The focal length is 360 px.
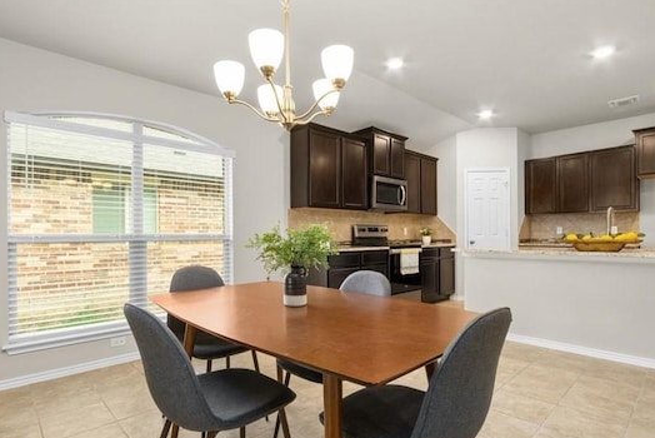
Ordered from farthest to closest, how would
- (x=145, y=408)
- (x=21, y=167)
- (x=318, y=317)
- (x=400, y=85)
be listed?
(x=400, y=85) > (x=21, y=167) > (x=145, y=408) > (x=318, y=317)

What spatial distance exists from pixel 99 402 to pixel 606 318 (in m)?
4.06

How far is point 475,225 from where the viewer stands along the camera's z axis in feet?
19.1

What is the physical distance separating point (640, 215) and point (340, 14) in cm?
502

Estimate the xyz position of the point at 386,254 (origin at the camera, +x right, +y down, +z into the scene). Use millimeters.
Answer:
(815, 500, 5020)

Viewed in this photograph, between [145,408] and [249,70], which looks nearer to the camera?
[145,408]

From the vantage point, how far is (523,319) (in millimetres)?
3643

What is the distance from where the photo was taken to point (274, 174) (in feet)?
13.8

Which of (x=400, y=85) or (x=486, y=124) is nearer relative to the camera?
(x=400, y=85)

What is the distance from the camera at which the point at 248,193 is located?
395 centimetres

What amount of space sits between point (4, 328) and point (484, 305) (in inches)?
167

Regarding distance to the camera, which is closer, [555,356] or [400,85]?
[555,356]

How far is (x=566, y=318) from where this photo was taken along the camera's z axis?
339 centimetres

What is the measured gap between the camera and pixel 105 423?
6.78 ft

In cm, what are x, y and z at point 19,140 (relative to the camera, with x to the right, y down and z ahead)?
(-231, -58, 269)

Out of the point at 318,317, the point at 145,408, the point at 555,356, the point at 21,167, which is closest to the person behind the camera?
the point at 318,317

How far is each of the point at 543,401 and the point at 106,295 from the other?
3444 millimetres

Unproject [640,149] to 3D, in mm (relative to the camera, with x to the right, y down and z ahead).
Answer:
(3943, -864, 4735)

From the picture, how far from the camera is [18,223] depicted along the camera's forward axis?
2671mm

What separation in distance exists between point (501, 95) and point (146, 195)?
405cm

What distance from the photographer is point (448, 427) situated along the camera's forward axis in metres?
1.02

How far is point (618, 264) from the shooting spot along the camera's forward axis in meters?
3.14

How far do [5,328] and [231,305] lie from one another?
206 cm
